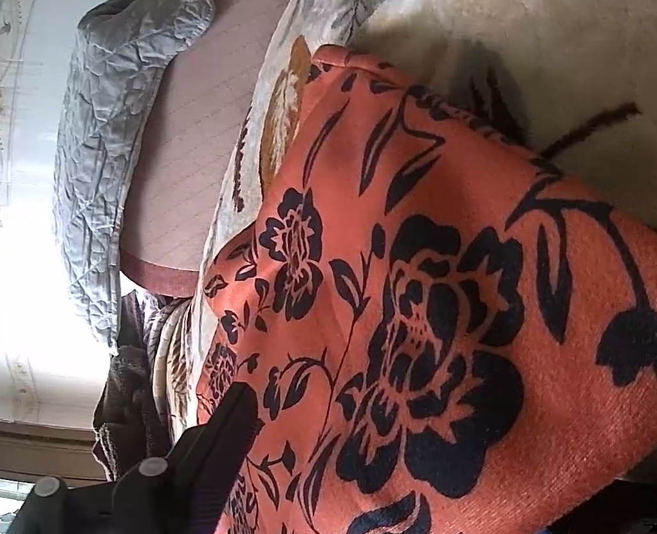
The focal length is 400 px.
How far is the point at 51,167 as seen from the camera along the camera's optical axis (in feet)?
2.481

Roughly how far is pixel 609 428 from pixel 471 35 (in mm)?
147

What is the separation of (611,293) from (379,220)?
0.260ft

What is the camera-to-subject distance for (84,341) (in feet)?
3.531

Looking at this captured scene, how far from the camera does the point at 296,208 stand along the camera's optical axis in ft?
0.630

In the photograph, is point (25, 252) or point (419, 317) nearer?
point (419, 317)

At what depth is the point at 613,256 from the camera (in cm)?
5.6

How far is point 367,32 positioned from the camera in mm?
216

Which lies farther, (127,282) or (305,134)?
(127,282)

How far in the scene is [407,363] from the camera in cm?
9.8

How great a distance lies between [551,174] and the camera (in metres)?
0.074

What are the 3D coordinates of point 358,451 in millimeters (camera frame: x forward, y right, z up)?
(107, 8, -54)

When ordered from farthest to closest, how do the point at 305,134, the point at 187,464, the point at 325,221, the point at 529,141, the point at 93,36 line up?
the point at 93,36 → the point at 305,134 → the point at 325,221 → the point at 529,141 → the point at 187,464

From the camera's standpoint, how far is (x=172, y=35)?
43.2 centimetres

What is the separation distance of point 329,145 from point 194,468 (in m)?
0.137

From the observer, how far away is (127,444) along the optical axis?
683 millimetres

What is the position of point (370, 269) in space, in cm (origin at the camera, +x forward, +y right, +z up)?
(12.8, 1.4, -0.1)

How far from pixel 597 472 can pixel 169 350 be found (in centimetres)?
76.6

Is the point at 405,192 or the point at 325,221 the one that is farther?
the point at 325,221

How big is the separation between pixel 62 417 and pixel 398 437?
1580 millimetres

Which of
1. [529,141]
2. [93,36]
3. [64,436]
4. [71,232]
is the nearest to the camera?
[529,141]

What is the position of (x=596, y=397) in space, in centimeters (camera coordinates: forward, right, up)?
(5.3, 4.5, -2.2)

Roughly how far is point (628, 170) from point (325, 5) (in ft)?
1.002
